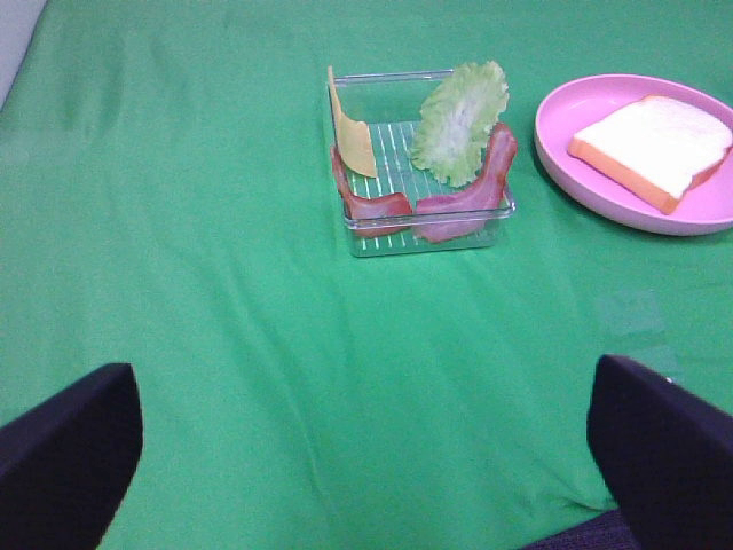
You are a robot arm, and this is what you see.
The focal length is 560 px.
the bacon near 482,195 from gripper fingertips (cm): 38.3
